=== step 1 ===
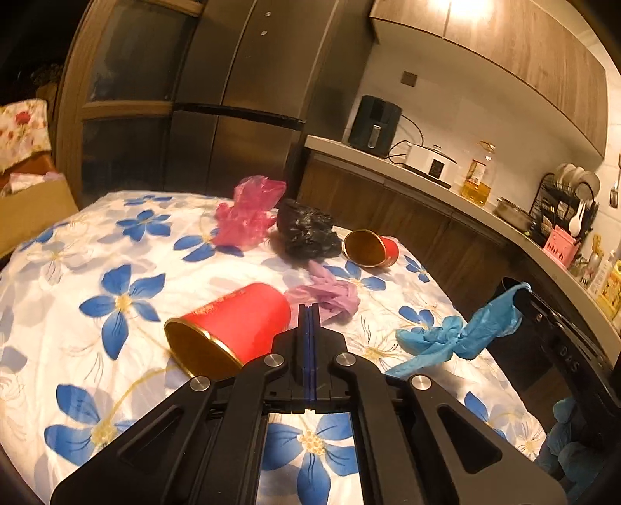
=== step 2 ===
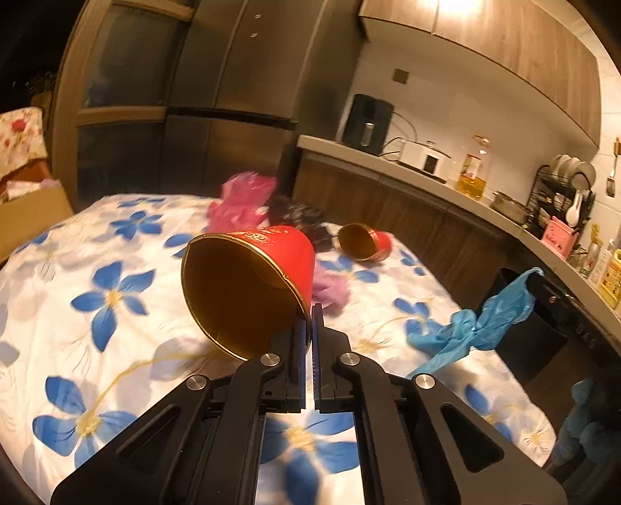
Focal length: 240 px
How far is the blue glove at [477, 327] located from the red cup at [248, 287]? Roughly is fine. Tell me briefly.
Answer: Roughly 0.20 m.
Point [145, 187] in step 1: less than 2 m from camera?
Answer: yes
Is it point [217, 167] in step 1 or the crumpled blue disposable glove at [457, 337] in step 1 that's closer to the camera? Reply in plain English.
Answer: The crumpled blue disposable glove at [457, 337] in step 1, by the look of it.
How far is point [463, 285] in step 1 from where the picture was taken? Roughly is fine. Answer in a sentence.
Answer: It's about 0.88 m away.
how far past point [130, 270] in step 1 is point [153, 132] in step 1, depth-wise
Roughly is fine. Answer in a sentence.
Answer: It's 0.72 m deeper.
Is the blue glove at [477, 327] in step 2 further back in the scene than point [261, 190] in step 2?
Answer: no
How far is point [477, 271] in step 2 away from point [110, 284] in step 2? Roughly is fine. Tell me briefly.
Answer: Roughly 1.12 m in a straight line.
